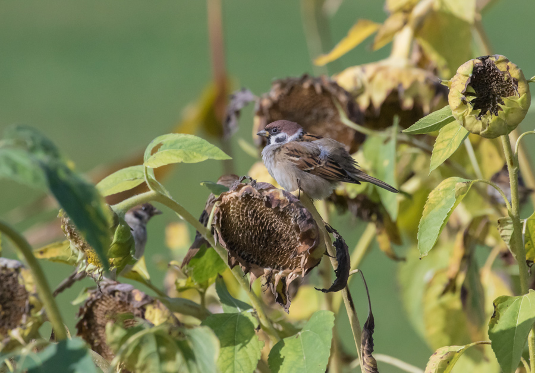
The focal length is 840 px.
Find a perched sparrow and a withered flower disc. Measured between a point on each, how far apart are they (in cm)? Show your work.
Perched sparrow: pixel (310, 161), depth: about 78.2 cm
Withered flower disc: pixel (310, 108), depth: about 84.6 cm
Gap in the image plane: about 5.5 cm
Depth gap = 84.6 - 78.2 = 6.4 cm
Total distance = sqrt(gap in the image plane^2 + depth gap^2) = sqrt(5.5^2 + 6.4^2) = 8.4 cm
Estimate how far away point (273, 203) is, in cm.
55.9
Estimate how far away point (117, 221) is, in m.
0.549
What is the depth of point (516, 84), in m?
0.535
